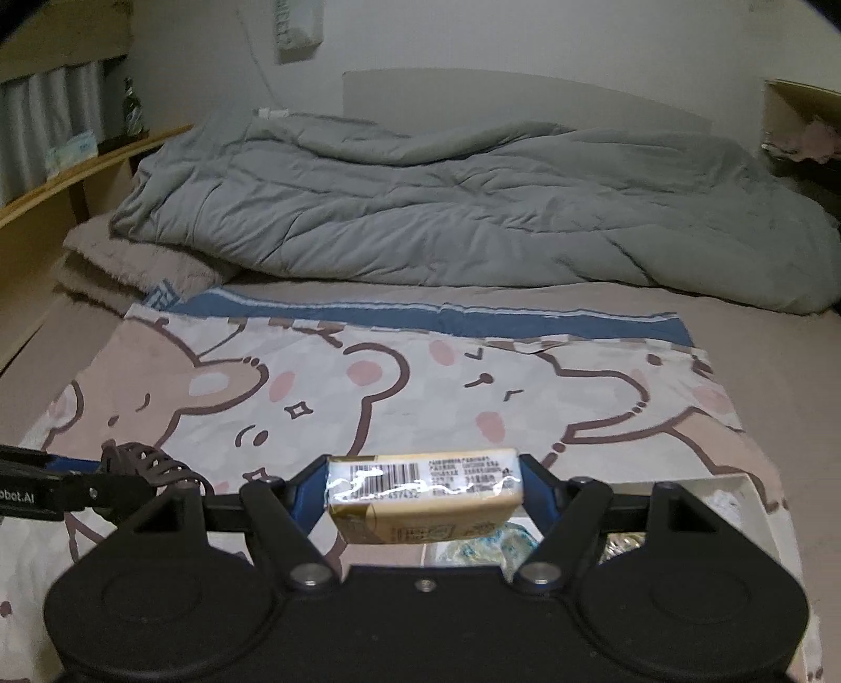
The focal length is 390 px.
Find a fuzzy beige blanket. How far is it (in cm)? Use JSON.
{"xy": [132, 263], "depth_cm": 59.3}
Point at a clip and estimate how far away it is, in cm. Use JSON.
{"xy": [153, 465], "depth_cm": 18.5}
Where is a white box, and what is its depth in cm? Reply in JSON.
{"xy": [736, 486], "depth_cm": 28.9}
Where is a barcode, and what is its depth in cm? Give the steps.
Position in the image: (386, 480)
Edges: (351, 482), (416, 480)
Apparent span = sqrt((416 - 351)^2 + (482 - 480)^2) = 65 px
True span ≈ 2.1 cm
Depth = focal length * true span / apparent span = 390 * 2.1 / 65 = 12.6 cm
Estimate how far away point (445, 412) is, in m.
0.437
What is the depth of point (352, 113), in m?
0.980
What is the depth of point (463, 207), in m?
0.708
